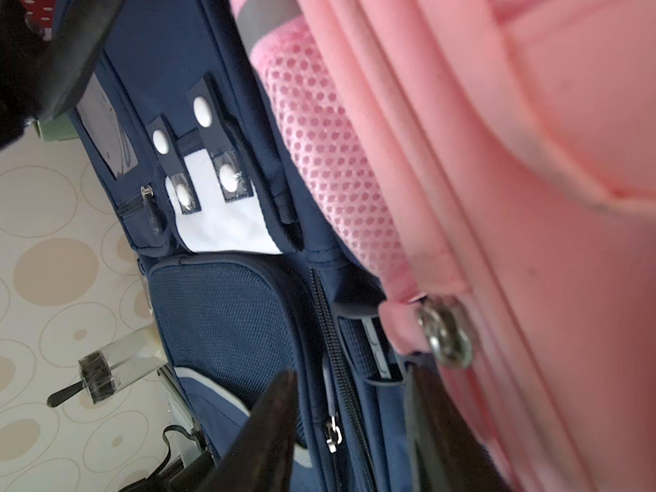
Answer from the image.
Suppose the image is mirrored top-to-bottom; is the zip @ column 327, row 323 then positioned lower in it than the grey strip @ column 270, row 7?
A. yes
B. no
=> B
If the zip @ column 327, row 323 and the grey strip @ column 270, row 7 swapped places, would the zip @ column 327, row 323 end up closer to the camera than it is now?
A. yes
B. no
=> A
